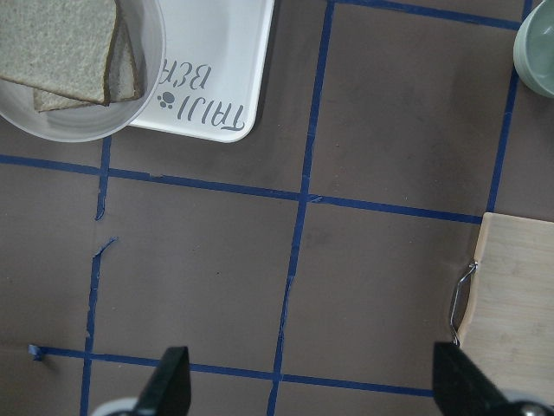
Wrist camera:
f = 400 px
The remaining forward travel before the fingers are even with the bread at column 56, row 42 is 206 mm.
Along where the gripper points, the separation between its tips and the plate at column 89, row 123 is 240 mm.
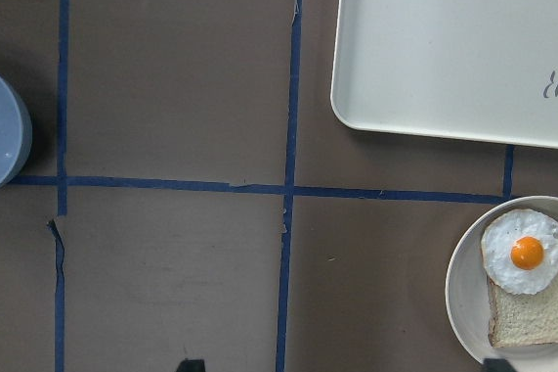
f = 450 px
The remaining forward travel before the fingers are even with the bread at column 524, row 319 is 325 mm.
Along where the gripper points, the separation between its tips and the plate at column 546, row 360 is 328 mm.
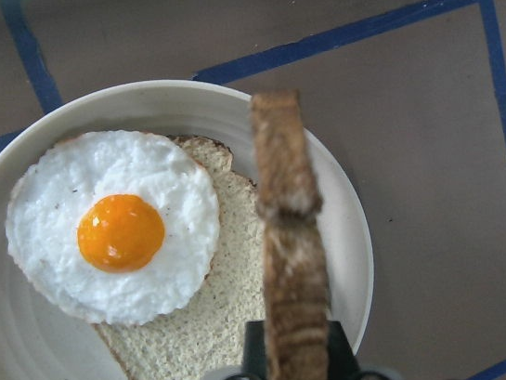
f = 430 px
The remaining forward travel before the fingers are even with the plate at column 33, row 360 is 47 mm.
